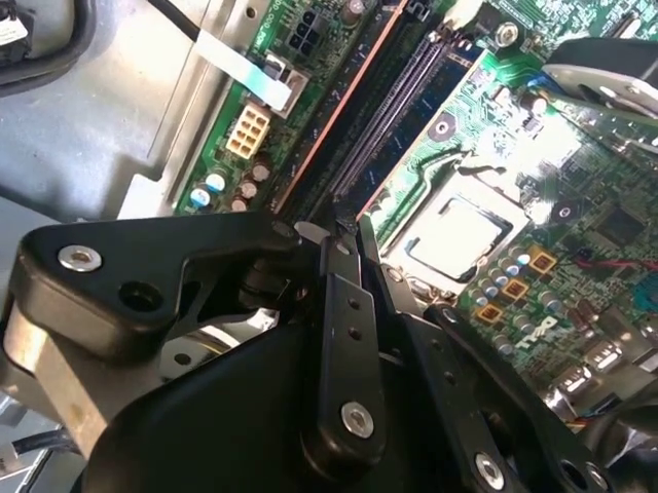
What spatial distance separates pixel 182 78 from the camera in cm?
16.9

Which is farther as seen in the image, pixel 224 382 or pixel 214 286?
pixel 214 286

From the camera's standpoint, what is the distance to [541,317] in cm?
22.2

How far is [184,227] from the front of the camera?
0.09 metres

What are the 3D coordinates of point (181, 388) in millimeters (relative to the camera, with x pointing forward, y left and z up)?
(62, 23, -22)

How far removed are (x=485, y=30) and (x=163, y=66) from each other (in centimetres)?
12.5

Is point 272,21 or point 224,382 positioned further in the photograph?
point 272,21

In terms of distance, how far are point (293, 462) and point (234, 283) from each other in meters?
0.05

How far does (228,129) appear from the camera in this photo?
16.3 centimetres

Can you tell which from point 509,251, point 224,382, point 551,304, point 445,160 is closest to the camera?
point 224,382

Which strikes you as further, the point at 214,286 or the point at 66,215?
the point at 66,215

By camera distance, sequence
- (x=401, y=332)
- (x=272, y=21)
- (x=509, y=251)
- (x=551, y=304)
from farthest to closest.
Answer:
(x=551, y=304) > (x=509, y=251) > (x=272, y=21) > (x=401, y=332)

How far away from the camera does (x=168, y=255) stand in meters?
0.08

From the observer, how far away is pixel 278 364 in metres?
0.08

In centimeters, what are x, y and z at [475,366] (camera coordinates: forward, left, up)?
(10.2, -3.7, -3.0)

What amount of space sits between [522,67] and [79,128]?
0.19 metres

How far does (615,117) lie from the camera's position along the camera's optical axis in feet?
0.38

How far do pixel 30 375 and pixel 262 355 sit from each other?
0.04 metres

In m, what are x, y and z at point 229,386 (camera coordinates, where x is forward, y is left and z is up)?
(0.067, 0.016, -0.023)

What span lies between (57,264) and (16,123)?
0.15 metres

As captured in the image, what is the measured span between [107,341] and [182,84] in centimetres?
13.7

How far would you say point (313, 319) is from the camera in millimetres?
91

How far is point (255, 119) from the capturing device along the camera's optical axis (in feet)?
0.50
